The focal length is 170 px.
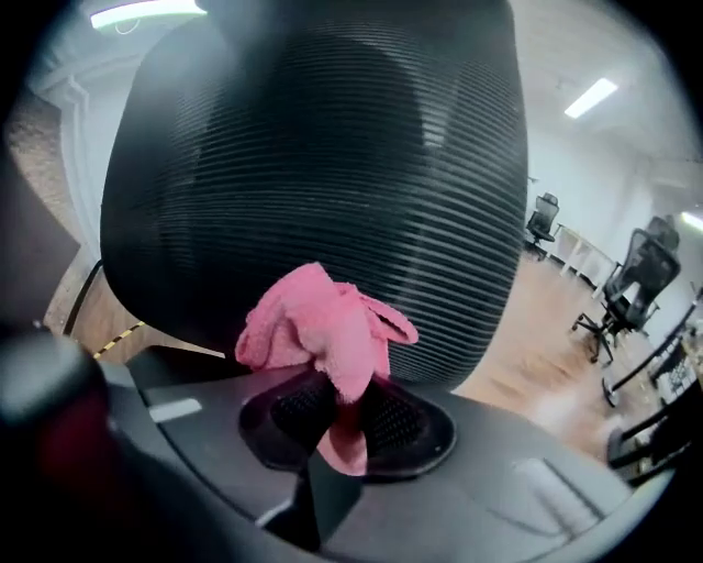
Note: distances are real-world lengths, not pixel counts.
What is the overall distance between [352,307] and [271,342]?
0.172 feet

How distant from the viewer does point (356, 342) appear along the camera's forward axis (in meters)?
0.082

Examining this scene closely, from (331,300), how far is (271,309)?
3.3 centimetres

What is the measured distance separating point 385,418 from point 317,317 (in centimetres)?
6.6

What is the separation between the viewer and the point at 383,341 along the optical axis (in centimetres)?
9.6

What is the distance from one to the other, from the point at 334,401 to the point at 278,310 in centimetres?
6.7

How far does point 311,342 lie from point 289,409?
3.3 centimetres

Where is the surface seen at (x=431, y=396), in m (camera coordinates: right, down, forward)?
(0.036, 0.053, 0.061)

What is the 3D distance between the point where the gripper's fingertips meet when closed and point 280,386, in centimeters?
5.3

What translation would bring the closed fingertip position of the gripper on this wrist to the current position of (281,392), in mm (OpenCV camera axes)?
(-22, -6, -50)

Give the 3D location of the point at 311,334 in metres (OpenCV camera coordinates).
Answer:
(-0.020, 0.028, 0.078)

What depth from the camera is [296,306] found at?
0.278 feet

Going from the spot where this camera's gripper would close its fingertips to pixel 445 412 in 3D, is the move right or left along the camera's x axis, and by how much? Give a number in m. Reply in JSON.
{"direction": "right", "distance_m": 0.043}

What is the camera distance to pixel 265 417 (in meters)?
0.041

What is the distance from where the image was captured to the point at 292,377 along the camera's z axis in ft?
0.226

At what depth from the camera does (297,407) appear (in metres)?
0.063

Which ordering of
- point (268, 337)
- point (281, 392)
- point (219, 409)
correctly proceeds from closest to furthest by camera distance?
point (219, 409)
point (281, 392)
point (268, 337)

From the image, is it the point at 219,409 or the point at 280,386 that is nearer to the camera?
the point at 219,409

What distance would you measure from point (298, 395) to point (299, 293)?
5.0cm

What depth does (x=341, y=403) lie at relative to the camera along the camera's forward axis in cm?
8.6

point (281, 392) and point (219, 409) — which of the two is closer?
point (219, 409)

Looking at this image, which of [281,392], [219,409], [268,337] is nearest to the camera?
[219,409]

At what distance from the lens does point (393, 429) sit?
6.4 cm

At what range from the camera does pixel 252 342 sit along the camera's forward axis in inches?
3.31

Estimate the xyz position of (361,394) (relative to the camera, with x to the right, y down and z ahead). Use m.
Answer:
(0.006, 0.068, 0.085)
